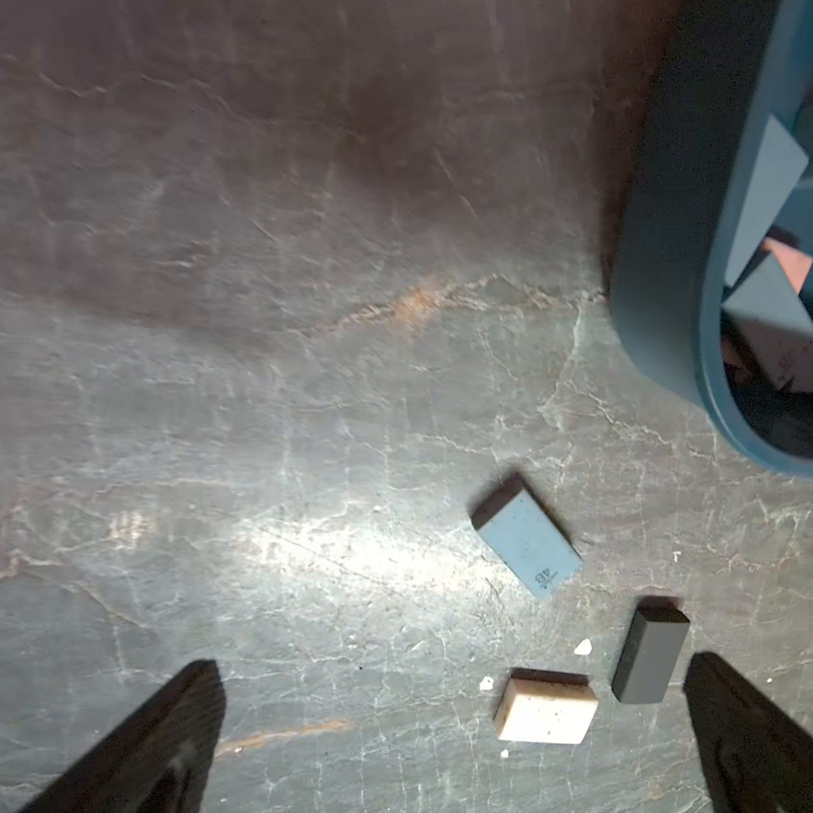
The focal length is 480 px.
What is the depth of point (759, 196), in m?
0.16
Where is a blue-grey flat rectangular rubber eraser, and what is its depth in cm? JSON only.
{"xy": [528, 538], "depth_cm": 18.8}
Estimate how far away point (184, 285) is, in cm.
14.5
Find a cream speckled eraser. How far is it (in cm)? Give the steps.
Position in the image: (546, 707)
Opposite edges: (543, 743), (549, 682)
Size in the image = sqrt((549 - 543)**2 + (743 - 682)**2) = 61 px
True size ~ 2.8 cm
Distance from the camera = focal length * true size / size in the image = 480 * 2.8 / 61 = 22.0 cm
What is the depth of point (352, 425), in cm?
16.9
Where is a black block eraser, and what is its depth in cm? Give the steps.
Position in the image: (651, 653)
Opposite edges: (632, 703), (669, 597)
Size in the image = sqrt((669 - 632)**2 + (703 - 597)**2) = 112 px
True size ~ 5.1 cm
Distance from the camera = focal length * true size / size in the image = 480 * 5.1 / 112 = 21.9 cm
